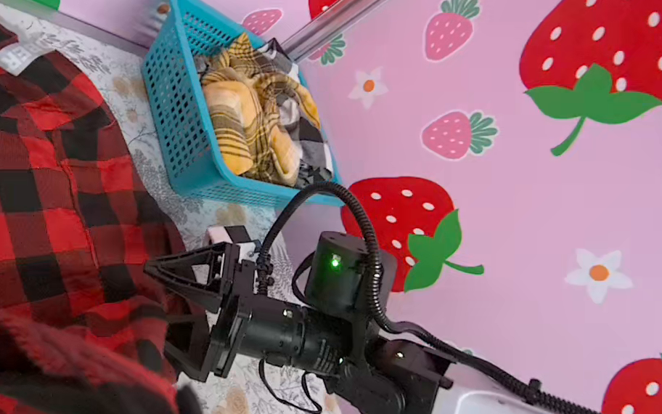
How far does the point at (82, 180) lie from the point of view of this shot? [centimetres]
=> Estimated at 45.9 centimetres.
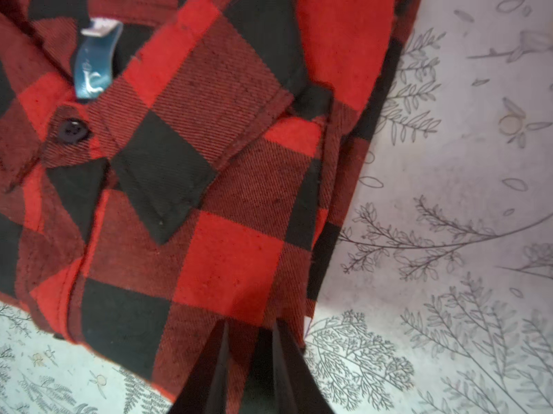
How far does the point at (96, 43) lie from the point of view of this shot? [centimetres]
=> Estimated at 9.4 centimetres.
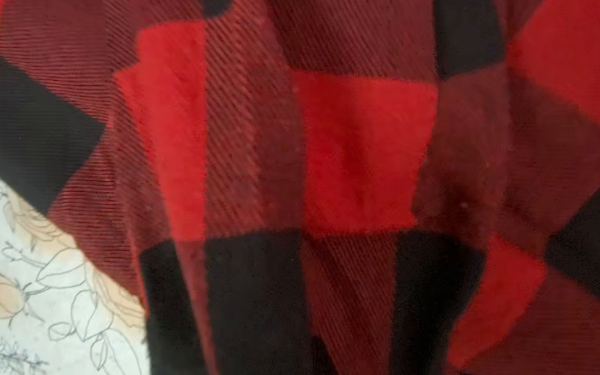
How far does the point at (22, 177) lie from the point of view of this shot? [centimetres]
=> Estimated at 12.3 centimetres.
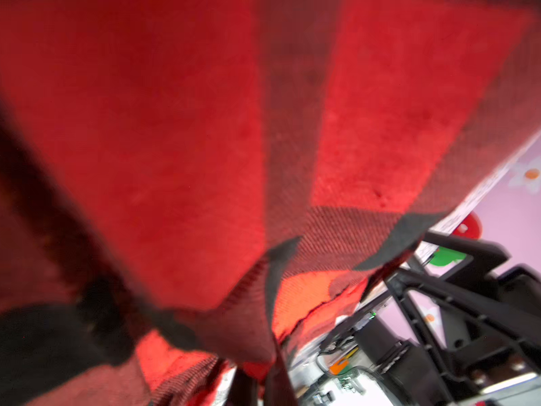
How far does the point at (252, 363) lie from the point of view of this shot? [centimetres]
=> Estimated at 7.0 centimetres.
